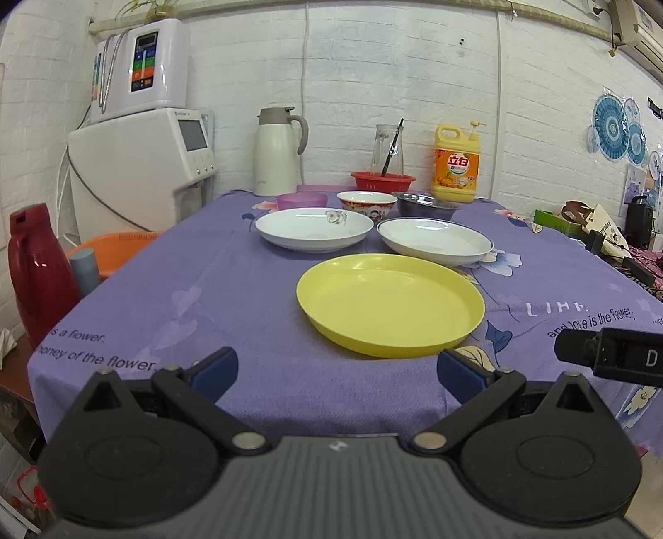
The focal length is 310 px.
Q1. Less than 50 centimetres between the lens and the yellow detergent bottle at 456,166?
A1. No.

Q2. Compared with the steel bowl at 425,205, is the white thermos at 277,151 farther from the camera?
A2. Yes.

Q3. Quick check: how far is the yellow plate at 390,305 from the white thermos at 277,151?
A3. 65.0 centimetres.

Q4. Is the purple bowl at 301,201 less than 100 centimetres from the camera?
A4. Yes.

Q5. If you measured straight from the yellow detergent bottle at 456,166 to the steel bowl at 425,205 with a ruler, what would you get?
A5. 42.0 centimetres.

Q6. Which lies at the greater depth: the yellow plate at 390,305 or the orange basin at 112,249?
A6. The orange basin.

Q7. What's the range from the camera to the spot at 378,377?
A7. 21.0 centimetres.

Q8. Tell me how far into the scene the spot at 223,74 sits, measured from the camera.
A8. 78.9 centimetres.

